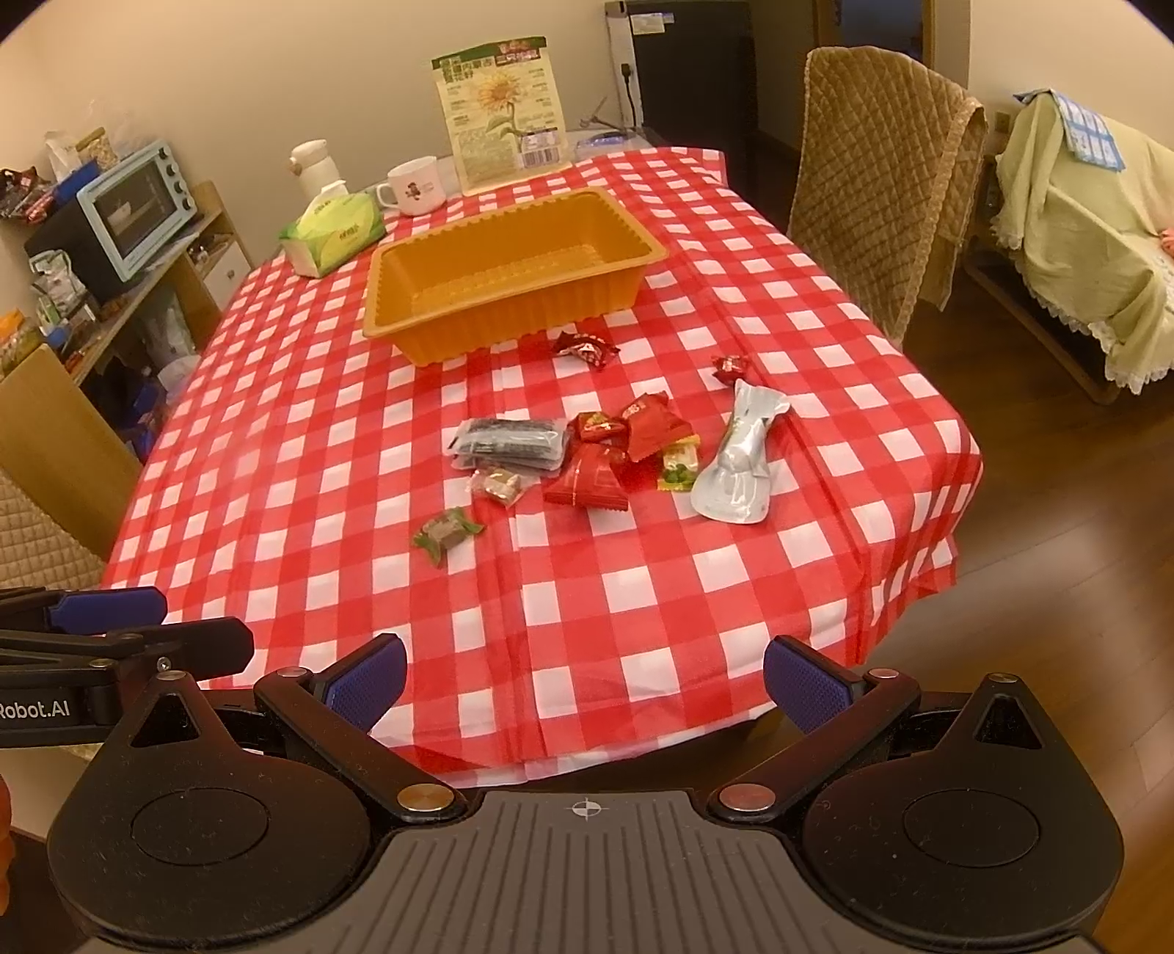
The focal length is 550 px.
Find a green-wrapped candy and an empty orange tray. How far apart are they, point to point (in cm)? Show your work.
Green-wrapped candy: at (447, 533), depth ≈ 35.8 cm
Empty orange tray: at (637, 254), depth ≈ 48.1 cm
Gap across the image ≈ 29.4 cm
Depth gap = 48.1 - 35.8 = 12.3 cm
Distance = √(gap across the image² + depth gap²) = √(29.4² + 12.3²) = 31.9 cm
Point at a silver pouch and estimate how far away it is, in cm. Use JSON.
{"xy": [742, 462], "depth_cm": 34.3}
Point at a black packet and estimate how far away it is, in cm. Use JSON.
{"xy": [510, 444], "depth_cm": 38.4}
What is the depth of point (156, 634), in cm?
12.7
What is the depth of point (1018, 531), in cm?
107.2
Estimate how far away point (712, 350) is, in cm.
44.8
